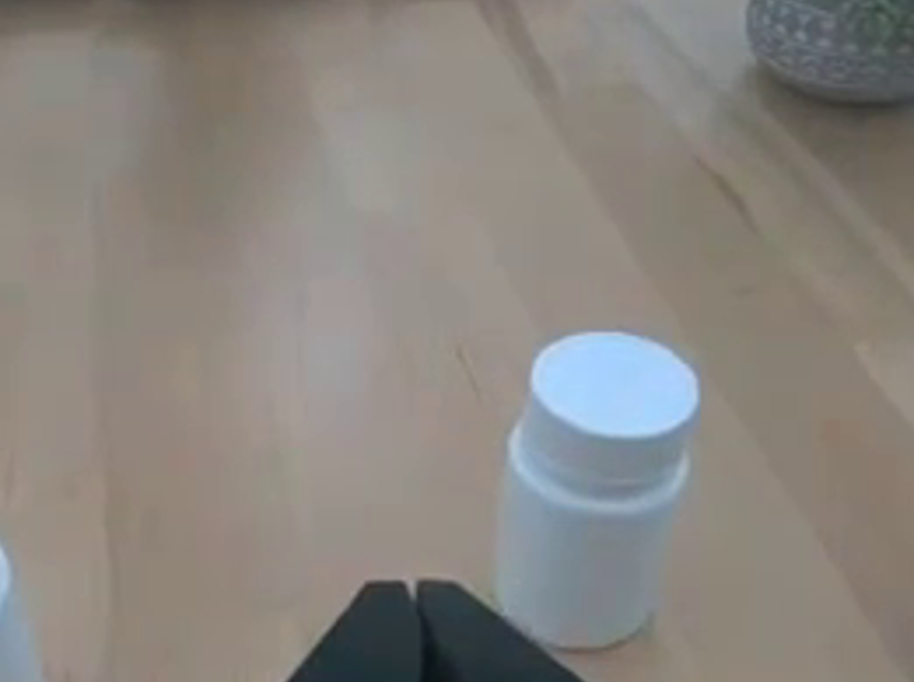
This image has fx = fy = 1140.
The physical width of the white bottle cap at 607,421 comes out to 0.034m.
